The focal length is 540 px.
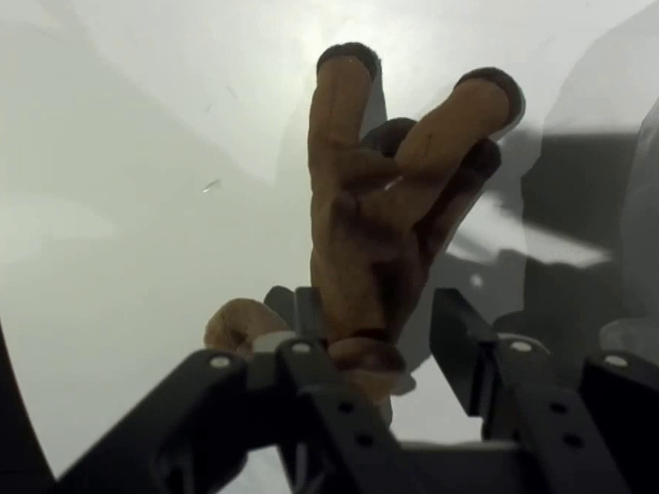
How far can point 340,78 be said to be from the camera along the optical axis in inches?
10.31

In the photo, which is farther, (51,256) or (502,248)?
(51,256)

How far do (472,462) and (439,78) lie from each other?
23.4 centimetres

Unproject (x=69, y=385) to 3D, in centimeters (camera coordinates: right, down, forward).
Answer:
(-20.1, 10.8, 40.4)

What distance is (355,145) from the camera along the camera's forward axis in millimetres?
250

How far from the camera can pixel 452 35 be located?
0.284 metres

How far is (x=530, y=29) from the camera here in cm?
27.6

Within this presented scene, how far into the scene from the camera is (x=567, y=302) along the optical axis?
308 millimetres

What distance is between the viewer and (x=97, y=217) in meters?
0.358

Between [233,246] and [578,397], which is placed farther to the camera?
[233,246]

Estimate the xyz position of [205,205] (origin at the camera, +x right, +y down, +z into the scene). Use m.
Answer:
(-0.079, -0.026, 0.337)

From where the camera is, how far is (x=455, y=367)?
153 mm

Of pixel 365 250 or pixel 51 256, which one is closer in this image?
pixel 365 250

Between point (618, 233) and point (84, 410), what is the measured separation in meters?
0.381

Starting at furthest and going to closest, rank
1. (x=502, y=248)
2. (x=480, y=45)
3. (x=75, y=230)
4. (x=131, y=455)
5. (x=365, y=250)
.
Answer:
(x=75, y=230) → (x=502, y=248) → (x=480, y=45) → (x=365, y=250) → (x=131, y=455)

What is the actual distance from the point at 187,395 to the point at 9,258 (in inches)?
13.78

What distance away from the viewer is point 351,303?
0.255 m

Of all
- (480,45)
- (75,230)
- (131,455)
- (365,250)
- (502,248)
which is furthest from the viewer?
(75,230)

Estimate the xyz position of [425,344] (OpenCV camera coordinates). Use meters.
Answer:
(0.057, 0.058, 0.330)

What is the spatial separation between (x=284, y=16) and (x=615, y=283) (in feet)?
0.746

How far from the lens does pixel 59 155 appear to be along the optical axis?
35.2cm

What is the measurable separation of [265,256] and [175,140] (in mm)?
92
